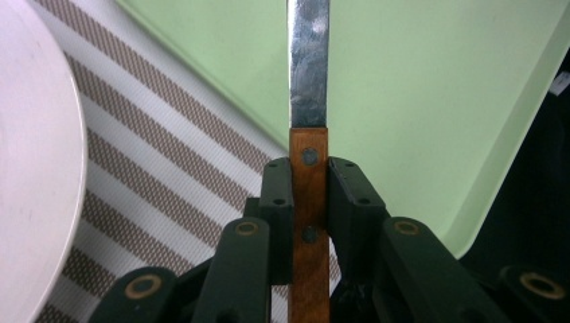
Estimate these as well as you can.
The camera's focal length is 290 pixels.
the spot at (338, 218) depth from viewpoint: 8.4 cm.
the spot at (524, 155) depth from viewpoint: 23.1 cm.
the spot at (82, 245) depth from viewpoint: 14.1 cm.
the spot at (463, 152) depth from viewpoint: 20.8 cm.
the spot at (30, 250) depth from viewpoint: 11.4 cm.
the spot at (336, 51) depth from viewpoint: 19.4 cm.
